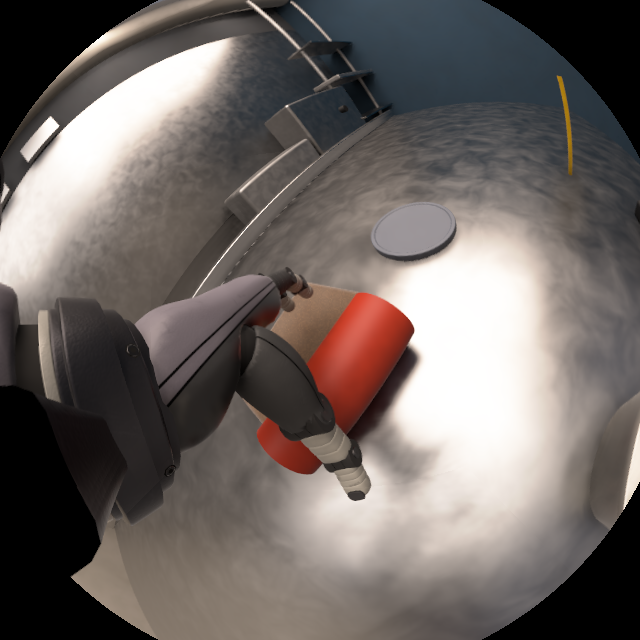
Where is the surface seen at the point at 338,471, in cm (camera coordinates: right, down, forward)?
(1.0, 8.1, 9.6)

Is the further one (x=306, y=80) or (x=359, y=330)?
(x=306, y=80)

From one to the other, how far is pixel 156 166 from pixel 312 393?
4.502 ft

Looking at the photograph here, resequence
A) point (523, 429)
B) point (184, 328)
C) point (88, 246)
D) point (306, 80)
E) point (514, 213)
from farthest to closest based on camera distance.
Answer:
point (306, 80) > point (88, 246) > point (514, 213) > point (523, 429) > point (184, 328)

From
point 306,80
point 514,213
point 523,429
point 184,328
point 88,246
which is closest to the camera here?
point 184,328

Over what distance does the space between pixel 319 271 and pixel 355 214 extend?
0.458 ft

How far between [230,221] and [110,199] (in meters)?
0.772

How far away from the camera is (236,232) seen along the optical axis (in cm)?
123.1

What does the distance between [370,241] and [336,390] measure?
228 mm

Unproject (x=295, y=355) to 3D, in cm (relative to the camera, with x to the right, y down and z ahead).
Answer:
(-1.0, 1.4, 8.4)

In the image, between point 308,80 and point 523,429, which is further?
point 308,80

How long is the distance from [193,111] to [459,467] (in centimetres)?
169.9

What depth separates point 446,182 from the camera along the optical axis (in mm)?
269

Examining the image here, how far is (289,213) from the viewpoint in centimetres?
55.1

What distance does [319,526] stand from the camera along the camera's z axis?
0.127m

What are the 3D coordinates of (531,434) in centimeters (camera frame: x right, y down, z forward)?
(15.0, 8.1, 8.4)

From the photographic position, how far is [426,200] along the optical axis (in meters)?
0.272

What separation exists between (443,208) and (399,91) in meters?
2.269

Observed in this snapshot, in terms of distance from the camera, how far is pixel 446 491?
0.328ft

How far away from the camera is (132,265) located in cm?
79.8

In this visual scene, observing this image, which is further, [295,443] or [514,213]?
[514,213]

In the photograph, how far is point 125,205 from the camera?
2.205ft

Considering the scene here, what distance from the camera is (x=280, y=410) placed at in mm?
78
